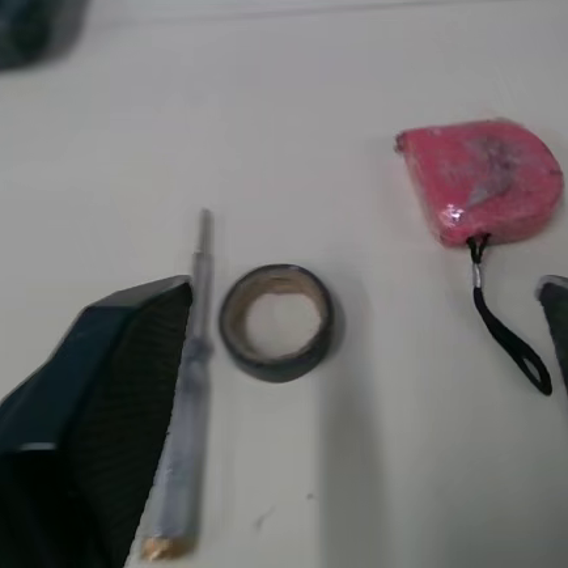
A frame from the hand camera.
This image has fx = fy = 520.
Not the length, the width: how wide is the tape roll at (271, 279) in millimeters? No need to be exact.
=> 42 mm.
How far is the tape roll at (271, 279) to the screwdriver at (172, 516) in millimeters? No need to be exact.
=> 87 mm.
